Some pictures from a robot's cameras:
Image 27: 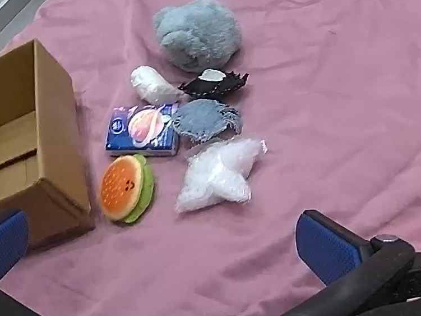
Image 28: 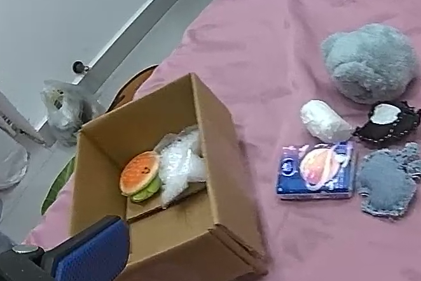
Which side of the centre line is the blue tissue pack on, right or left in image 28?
Right.

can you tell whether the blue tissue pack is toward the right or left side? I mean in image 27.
Left.

